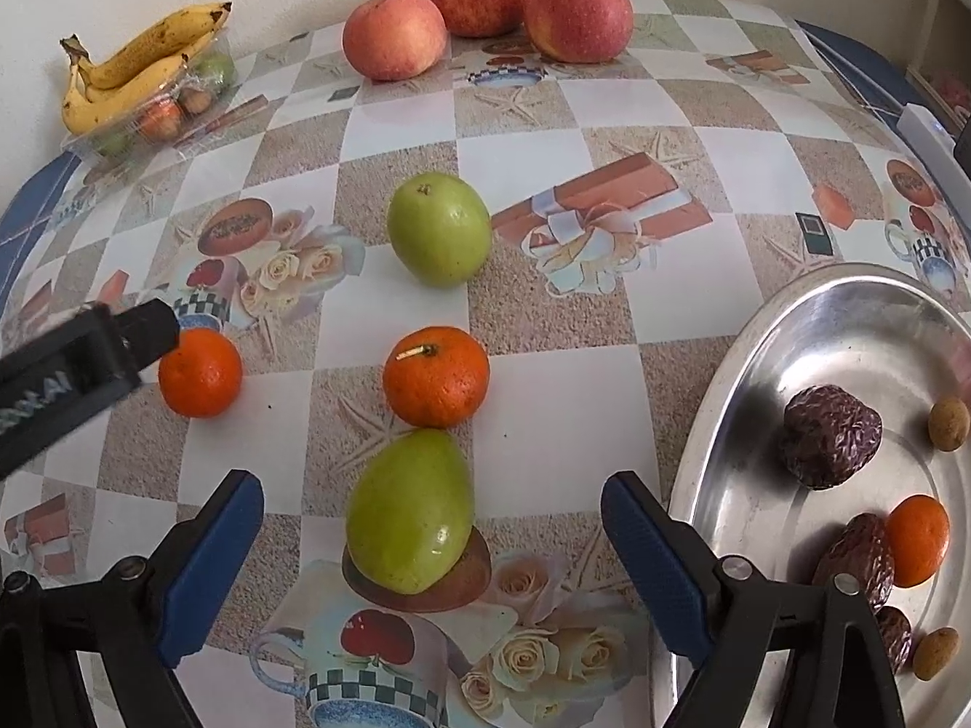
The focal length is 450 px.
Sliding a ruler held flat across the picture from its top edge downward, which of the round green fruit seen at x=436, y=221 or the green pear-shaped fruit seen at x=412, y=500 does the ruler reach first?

the round green fruit

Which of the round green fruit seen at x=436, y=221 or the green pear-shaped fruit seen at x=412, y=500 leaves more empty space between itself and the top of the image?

the green pear-shaped fruit

